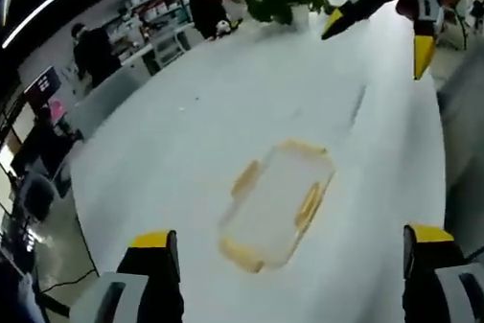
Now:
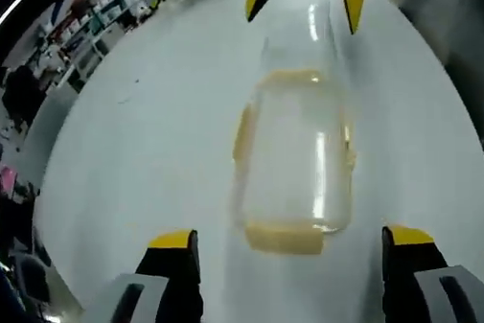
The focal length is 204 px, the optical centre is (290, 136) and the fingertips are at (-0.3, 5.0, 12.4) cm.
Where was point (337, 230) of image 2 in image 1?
[275, 266]
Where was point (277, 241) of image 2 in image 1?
[236, 257]
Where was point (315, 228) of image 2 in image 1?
[260, 260]
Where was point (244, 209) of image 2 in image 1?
[227, 231]
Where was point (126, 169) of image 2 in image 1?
[164, 164]
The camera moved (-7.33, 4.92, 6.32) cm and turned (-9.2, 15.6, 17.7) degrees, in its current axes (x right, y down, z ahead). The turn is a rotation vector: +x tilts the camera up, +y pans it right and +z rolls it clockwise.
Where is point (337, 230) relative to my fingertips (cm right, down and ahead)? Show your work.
In image 1: (275, 266)
Lens distortion: large, but it has little effect on this depth
Corrected for the turn = (275, 266) rotated by (9.2, -15.6, -17.7) degrees = (256, 234)
Disparity in x = 256 - 337 = -81 px
Pixels from centre = 256 - 290 = -34 px
Depth = (focal length * move right - pixels from centre * move ahead) / disparity = (204 * (-7.33) - (-34) * 6.32) / (-81) = (-1495.32 - (-214.88)) / (-81) = -1280.44 / (-81) = 15.8 cm
Right of the camera: about 4.0 cm
Down from the camera: about 8.0 cm
From the fingertips = (right, down, depth) - fingertips = (4.0, 8.0, 15.8) - (-0.3, 5.0, 12.4) = (4.3, 3.0, 3.4) cm
Between the fingers? no
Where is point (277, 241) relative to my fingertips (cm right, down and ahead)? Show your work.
In image 1: (236, 257)
Lens distortion: large, but it has little effect on this depth
Corrected for the turn = (236, 257) rotated by (9.2, -15.6, -17.7) degrees = (216, 243)
Disparity in x = 216 - 277 = -61 px
Pixels from centre = 216 - 290 = -74 px
Depth = (focal length * move right - pixels from centre * move ahead) / disparity = (204 * (-7.33) - (-74) * 6.32) / (-61) = (-1495.32 - (-467.68)) / (-61) = -1027.64 / (-61) = 16.8 cm
Right of the camera: about -1.2 cm
Down from the camera: about 9.5 cm
From the fingertips = (right, down, depth) - fingertips = (-1.2, 9.5, 16.8) - (-0.3, 5.0, 12.4) = (-0.9, 4.5, 4.4) cm
Between the fingers? no
